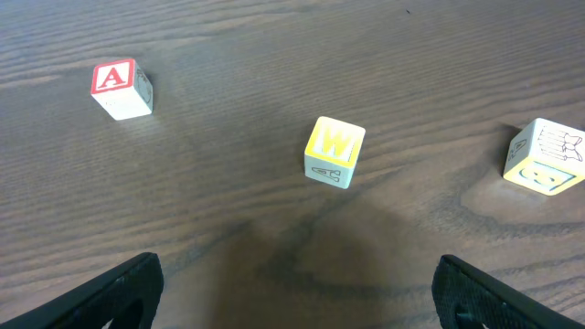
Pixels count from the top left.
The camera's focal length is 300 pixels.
Can you tell how much farther the camera is from the point at (37, 90) than from the point at (60, 198) in millimeters? Reply in plain English.

About 49 millimeters.

How far away does the point at (417, 175) sit from the point where this was shot in millimeters? Reply in plain English.

It's about 197 millimeters away.

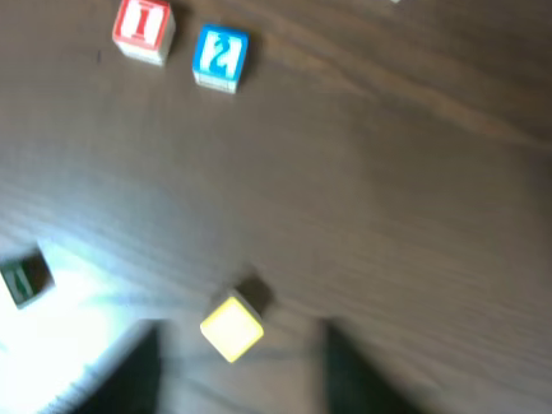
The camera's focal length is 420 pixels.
How far away does the point at (168, 120) sit from the point where this was shot in millimeters? Reply in plain English.

It's about 281 millimeters away.

